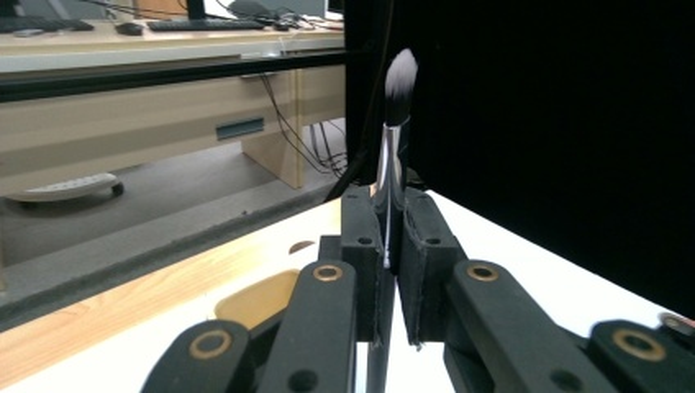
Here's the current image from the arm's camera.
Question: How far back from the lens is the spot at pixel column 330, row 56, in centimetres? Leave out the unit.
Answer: 123.9

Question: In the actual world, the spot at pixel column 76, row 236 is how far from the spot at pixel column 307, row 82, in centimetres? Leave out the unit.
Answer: 115.2

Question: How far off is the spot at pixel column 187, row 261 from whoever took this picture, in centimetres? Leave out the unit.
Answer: 46.6

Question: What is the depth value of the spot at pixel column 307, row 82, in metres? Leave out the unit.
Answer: 1.589

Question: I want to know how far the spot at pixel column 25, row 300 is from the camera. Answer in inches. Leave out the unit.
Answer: 45.5

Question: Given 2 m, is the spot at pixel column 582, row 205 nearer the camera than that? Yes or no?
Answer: Yes

